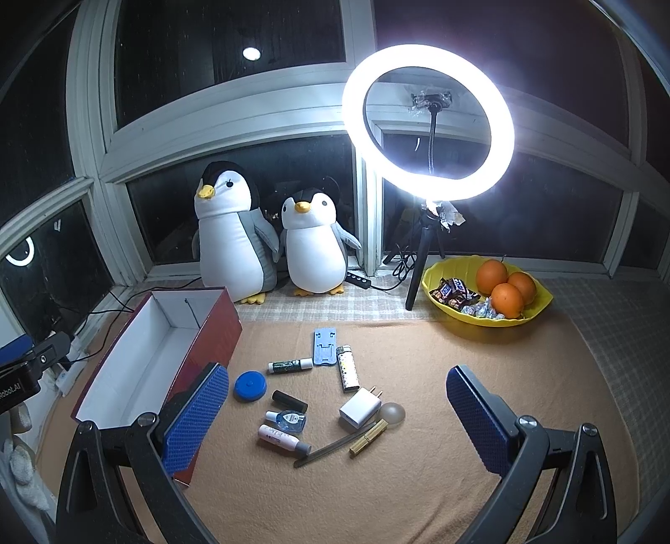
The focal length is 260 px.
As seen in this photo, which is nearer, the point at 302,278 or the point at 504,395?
the point at 504,395

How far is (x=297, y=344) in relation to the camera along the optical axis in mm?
441

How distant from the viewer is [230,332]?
421mm

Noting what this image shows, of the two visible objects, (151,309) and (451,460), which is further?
(151,309)

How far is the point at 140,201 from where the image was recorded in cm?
55.6

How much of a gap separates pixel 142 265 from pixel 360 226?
66.8 cm

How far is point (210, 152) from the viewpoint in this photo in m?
0.464

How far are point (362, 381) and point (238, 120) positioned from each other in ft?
1.687

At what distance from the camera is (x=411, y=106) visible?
0.354m

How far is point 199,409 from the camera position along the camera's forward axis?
82 mm

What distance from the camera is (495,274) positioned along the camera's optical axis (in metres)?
0.463

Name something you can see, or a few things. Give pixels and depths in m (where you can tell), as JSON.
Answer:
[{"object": "blue cap", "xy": [250, 386], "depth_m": 0.357}, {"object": "ring light", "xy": [427, 121]}, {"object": "orange-covered tabletop", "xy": [419, 481], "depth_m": 0.240}, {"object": "glue stick", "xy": [289, 365], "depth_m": 0.387}]

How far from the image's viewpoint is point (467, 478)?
0.228 m

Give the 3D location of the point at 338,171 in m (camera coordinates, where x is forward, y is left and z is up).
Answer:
(0.510, -0.004, 0.253)

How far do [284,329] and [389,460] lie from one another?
0.972ft

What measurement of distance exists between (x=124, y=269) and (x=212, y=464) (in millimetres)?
665

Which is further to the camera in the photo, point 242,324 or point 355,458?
point 242,324

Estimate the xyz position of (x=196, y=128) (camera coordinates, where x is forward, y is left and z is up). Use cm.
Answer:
(39.3, 28.4, 33.0)
